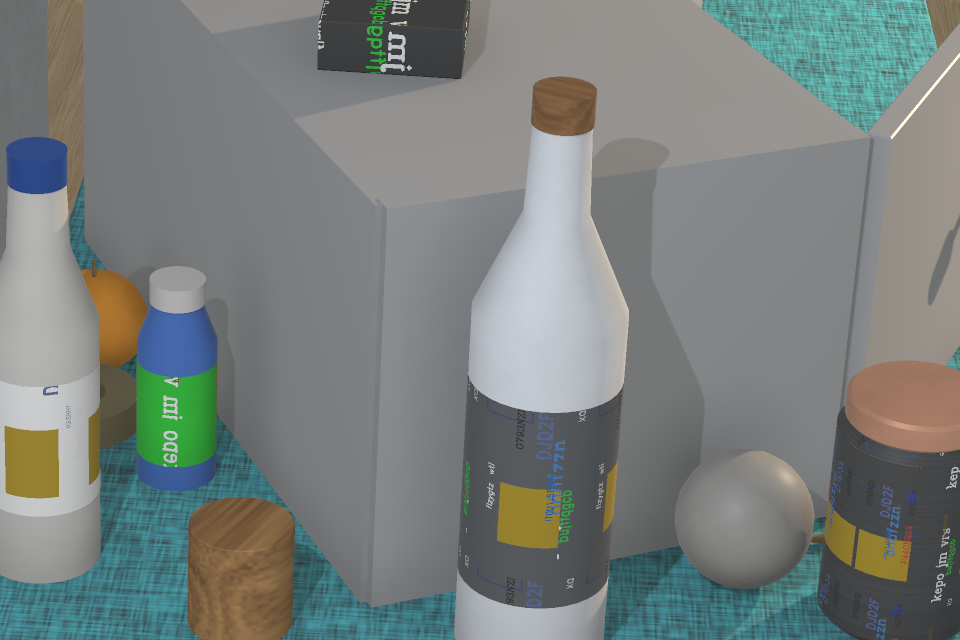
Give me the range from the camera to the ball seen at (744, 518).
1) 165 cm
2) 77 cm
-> 1)
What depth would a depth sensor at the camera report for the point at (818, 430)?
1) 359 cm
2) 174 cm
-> 2)
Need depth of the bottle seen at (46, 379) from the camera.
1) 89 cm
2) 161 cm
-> 2)
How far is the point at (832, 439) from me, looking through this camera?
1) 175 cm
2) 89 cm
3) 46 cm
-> 1)
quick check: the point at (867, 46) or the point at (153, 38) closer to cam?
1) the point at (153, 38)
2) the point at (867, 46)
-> 1)
